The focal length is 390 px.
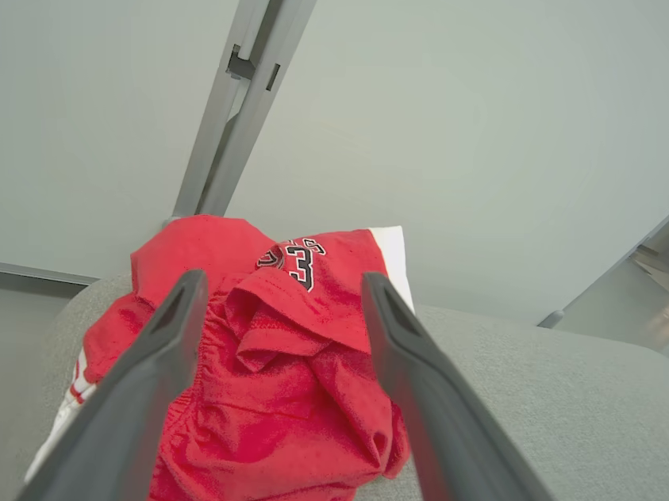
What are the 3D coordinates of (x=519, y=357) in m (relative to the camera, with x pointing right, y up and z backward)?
(0.226, -0.134, -0.506)

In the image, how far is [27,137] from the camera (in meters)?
0.48

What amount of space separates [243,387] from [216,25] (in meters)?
0.48

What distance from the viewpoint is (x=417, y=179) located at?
2.379ft

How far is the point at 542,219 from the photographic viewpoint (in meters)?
0.89

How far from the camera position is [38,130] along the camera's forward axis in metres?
0.48

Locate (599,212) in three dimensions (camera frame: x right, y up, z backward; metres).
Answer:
(0.564, 0.080, -0.922)

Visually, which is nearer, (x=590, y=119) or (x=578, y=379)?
(x=578, y=379)

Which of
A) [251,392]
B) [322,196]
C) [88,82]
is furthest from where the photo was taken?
[322,196]

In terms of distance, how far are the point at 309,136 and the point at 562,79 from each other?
0.42 m

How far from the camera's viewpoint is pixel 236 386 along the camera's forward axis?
0.614 ft

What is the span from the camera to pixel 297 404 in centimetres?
19.7

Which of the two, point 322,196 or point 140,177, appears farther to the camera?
point 322,196

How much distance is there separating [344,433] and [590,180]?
858mm

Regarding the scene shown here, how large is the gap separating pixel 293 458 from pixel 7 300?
28.14 inches

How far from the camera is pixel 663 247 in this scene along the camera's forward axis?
11.533 ft

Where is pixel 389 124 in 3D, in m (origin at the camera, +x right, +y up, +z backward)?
(0.083, 0.198, -0.646)

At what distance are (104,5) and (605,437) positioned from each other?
29.33 inches

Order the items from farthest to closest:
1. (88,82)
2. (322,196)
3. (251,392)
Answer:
(322,196) → (88,82) → (251,392)

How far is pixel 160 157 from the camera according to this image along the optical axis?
0.56 meters

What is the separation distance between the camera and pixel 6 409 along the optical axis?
0.47m

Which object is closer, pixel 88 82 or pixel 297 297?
pixel 297 297

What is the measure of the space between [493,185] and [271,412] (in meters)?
0.71
